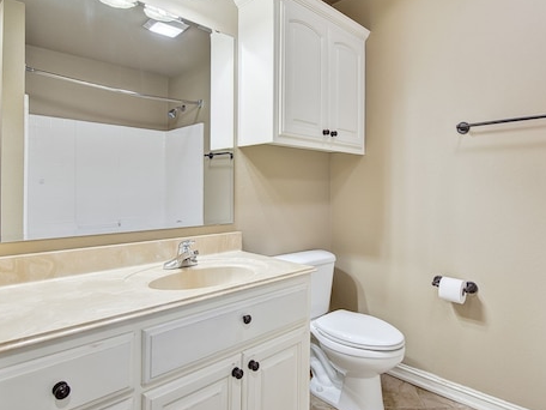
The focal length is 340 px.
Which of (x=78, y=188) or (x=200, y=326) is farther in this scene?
(x=78, y=188)

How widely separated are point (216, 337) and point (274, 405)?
1.47 ft

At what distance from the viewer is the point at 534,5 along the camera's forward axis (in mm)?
1529

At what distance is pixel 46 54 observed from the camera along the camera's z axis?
1.32 meters

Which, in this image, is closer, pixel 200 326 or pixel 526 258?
pixel 200 326

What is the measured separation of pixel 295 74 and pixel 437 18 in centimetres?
93

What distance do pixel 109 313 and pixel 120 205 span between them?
0.65m

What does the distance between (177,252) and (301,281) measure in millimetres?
589

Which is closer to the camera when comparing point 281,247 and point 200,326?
point 200,326

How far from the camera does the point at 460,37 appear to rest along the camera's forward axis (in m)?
1.78

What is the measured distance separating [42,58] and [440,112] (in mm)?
1927

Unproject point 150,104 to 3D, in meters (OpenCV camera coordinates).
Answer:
(-0.56, -0.46, 1.56)

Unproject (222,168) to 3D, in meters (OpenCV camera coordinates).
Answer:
(-0.27, -0.20, 1.84)

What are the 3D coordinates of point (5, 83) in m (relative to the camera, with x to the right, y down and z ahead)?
(-0.94, -0.43, 1.23)

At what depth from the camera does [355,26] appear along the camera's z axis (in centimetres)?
204

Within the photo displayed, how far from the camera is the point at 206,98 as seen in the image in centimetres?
175

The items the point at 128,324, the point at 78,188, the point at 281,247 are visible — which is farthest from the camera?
the point at 281,247

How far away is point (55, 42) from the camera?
4.39 ft

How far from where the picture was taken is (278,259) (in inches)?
66.9

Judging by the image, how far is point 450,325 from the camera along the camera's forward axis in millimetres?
1885

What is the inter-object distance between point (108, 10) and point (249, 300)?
1.35 meters

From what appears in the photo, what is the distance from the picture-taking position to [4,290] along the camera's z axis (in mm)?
1171

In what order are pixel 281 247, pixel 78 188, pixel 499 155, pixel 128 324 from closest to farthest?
pixel 128 324
pixel 78 188
pixel 499 155
pixel 281 247
